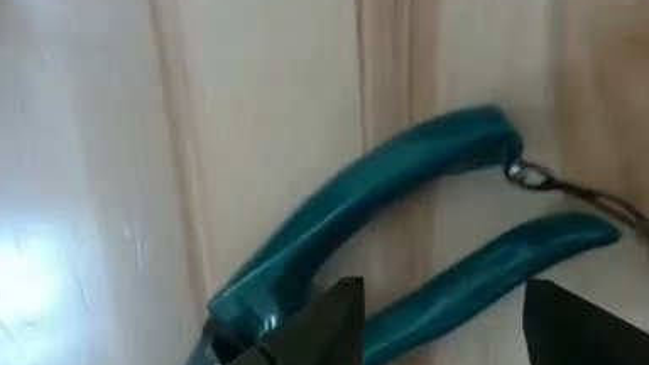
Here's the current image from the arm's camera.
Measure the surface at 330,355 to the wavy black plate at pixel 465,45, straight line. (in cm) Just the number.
Can't see any wavy black plate.
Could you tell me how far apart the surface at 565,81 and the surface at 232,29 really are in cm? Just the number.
7.8
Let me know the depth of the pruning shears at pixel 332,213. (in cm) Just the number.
12.0
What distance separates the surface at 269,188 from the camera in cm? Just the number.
14.4
